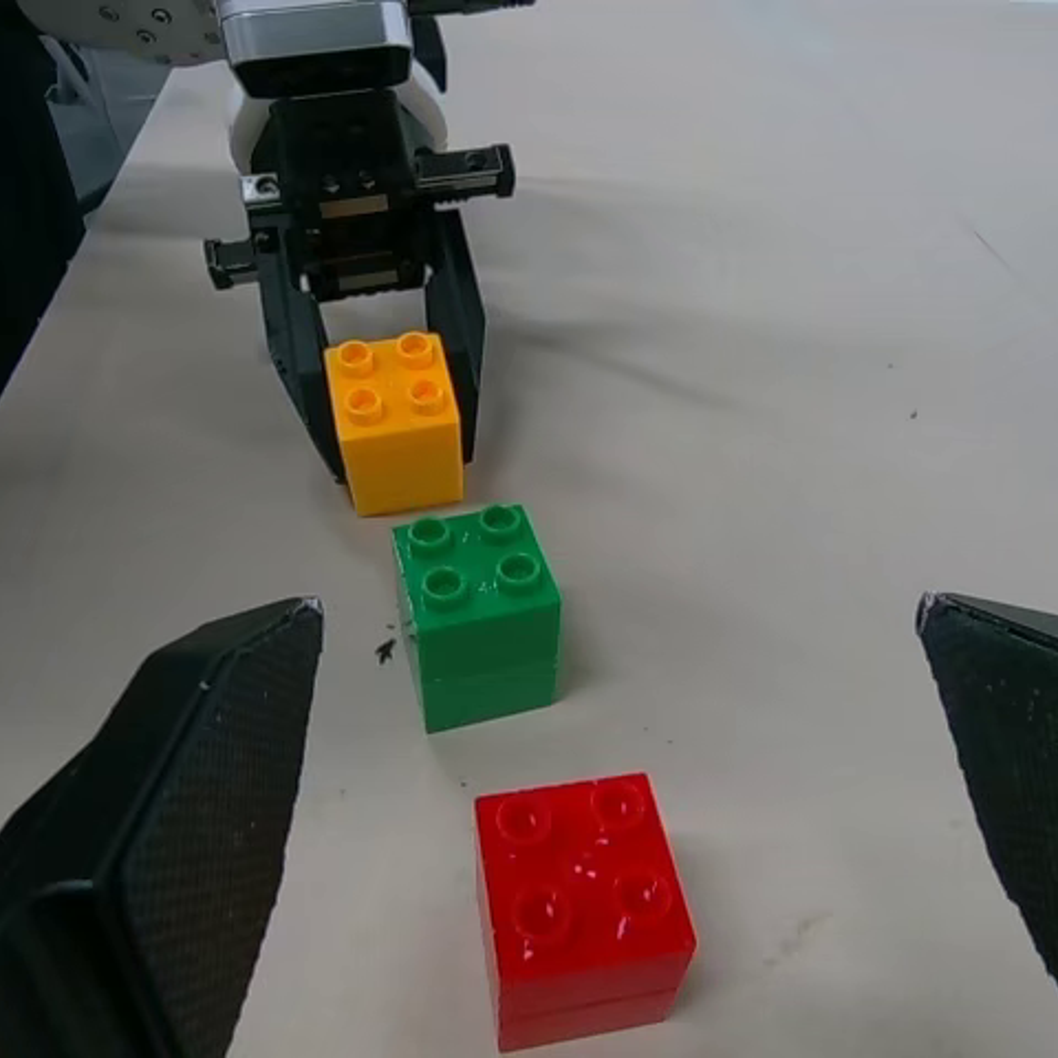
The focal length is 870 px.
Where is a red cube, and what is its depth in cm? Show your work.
Position in the image: (585, 904)
Opposite edges: (489, 924), (684, 897)
Apparent size = sqrt((684 - 489)^2 + (924 - 897)^2) = 197 px
Actual size ≈ 3.1 cm
Depth = focal length * actual size / apparent size = 870 * 3.1 / 197 = 13.7 cm
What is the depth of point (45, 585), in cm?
21.6
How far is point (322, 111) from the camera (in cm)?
22.8
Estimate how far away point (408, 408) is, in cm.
22.4
